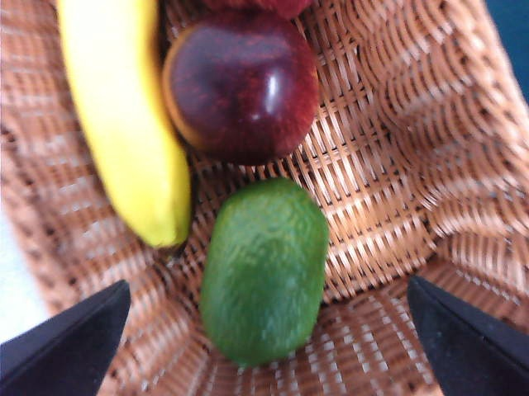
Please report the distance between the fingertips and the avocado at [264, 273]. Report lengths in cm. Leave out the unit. 1.8
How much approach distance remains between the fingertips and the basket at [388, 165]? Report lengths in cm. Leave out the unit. 7.5
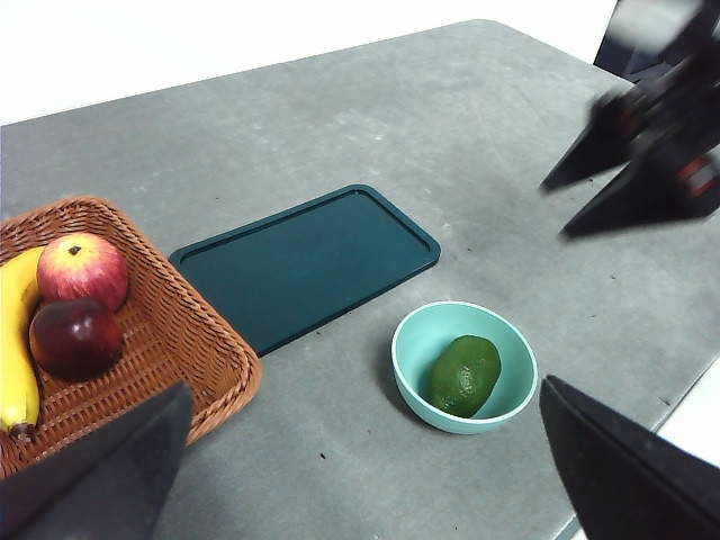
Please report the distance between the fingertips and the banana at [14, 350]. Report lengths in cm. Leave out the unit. 38.1
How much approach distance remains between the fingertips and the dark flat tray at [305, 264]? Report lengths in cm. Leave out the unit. 40.7
